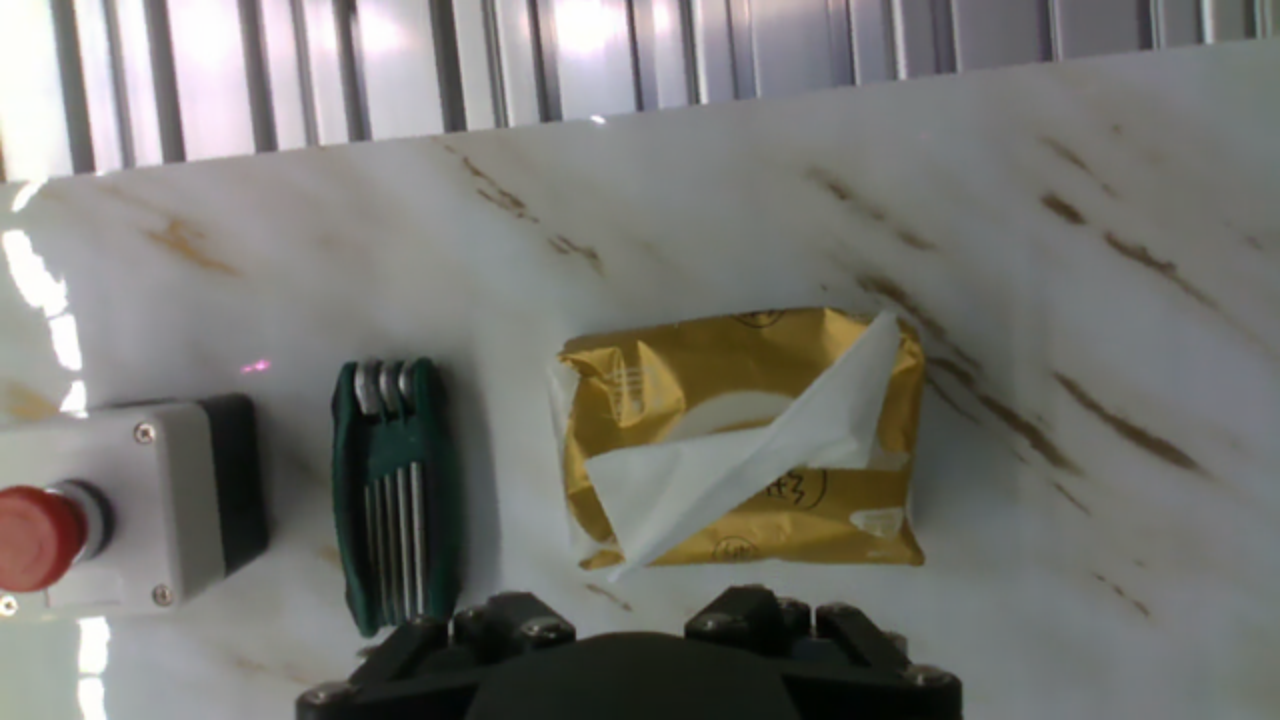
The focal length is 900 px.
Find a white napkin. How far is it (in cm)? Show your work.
Position in the image: (741, 451)
Opposite edges: (610, 521), (887, 382)
Size in pixels = √((887 - 610)² + (521 - 382)²) = 310 px
Actual size ≈ 10.1 cm
Distance = focal length · actual size / size in pixels = 900 · 10.1 / 310 = 29.3 cm
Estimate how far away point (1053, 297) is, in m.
0.362
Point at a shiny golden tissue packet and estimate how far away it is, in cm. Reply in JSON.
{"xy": [671, 371], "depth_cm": 32.3}
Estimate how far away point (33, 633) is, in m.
0.390
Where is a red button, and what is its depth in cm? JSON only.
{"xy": [37, 541], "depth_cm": 28.7}
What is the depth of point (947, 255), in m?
0.362
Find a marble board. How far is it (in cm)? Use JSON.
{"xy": [1121, 241], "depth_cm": 35.9}
